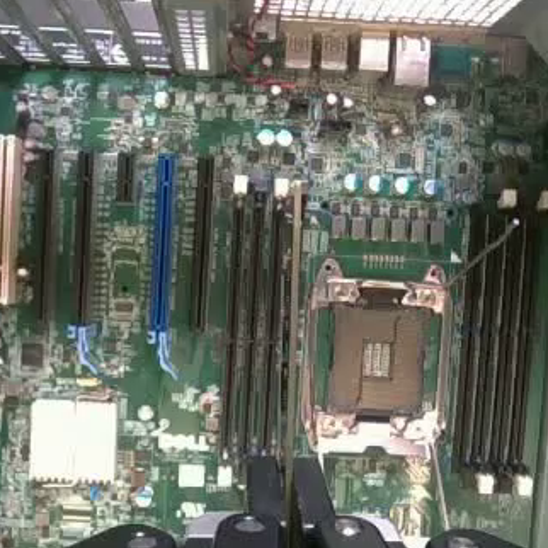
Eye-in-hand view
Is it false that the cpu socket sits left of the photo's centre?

yes

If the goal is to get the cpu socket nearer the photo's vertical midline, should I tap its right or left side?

right

